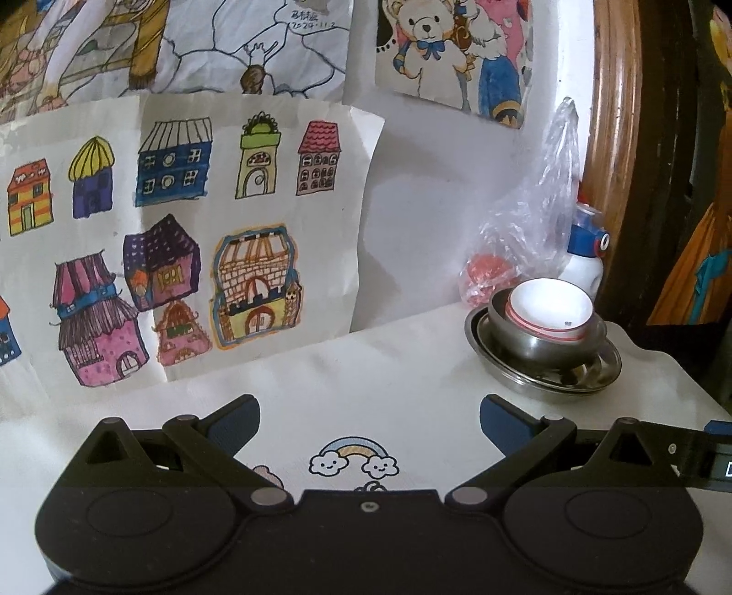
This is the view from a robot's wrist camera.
Question: What's the depth of the shallow steel plate at (600, 373) in this frame?
Answer: around 27.0 cm

Question: How far is the white table at (412, 366) to the blue lid at (584, 240)?
Answer: around 25.5 cm

Question: What's the distance from my viewpoint to the blue lid at (584, 240)?
Answer: around 34.1 cm

Question: Tell me if point (344, 530) is farther away than the white table at (412, 366). (yes/no)
Answer: no

Question: the depth at the steel bowl at (545, 341)?
Answer: around 26.6 cm

